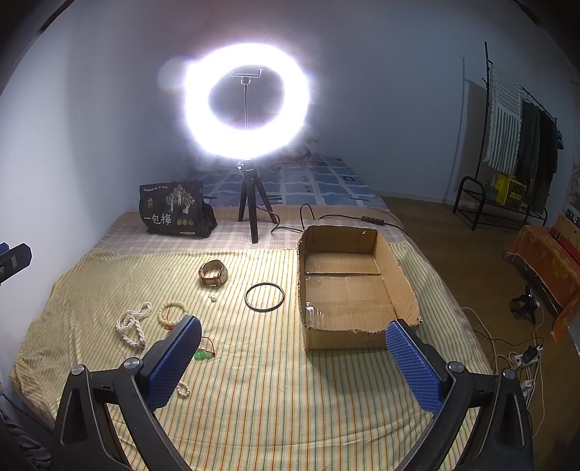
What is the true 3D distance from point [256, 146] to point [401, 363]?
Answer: 501 millimeters
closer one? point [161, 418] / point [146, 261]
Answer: point [161, 418]
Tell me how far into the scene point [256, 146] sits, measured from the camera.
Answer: 468 millimeters
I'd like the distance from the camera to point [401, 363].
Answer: 83 millimeters
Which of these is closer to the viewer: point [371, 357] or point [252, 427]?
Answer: point [252, 427]
